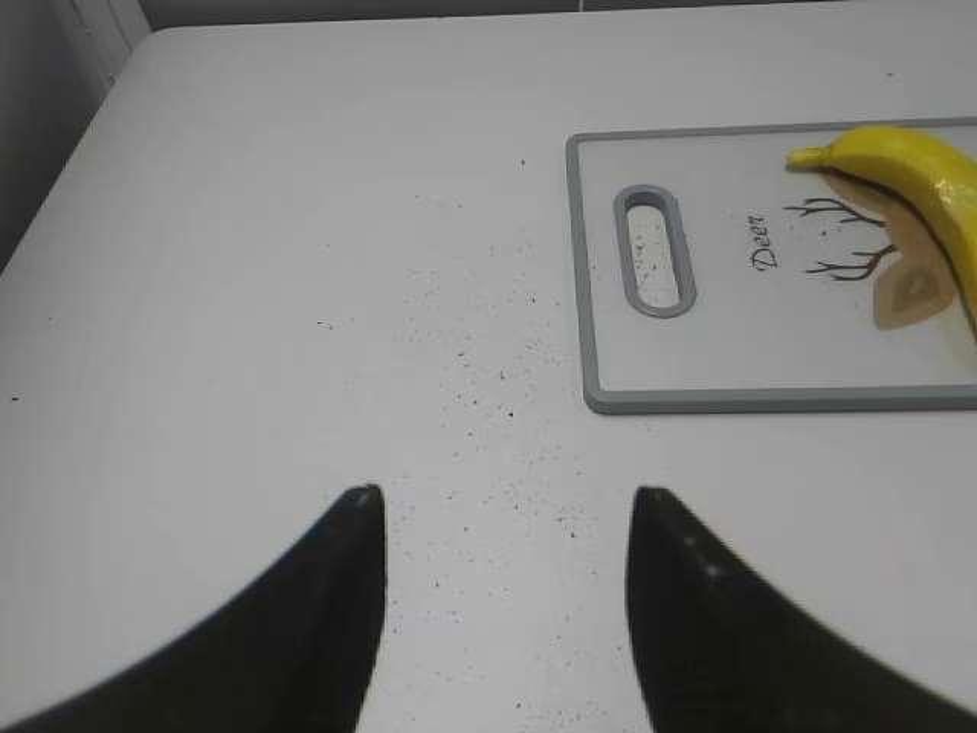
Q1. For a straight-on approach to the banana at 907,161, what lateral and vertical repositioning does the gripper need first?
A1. Right by 24.5cm, up by 1.7cm

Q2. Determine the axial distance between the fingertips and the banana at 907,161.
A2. ~36.5cm

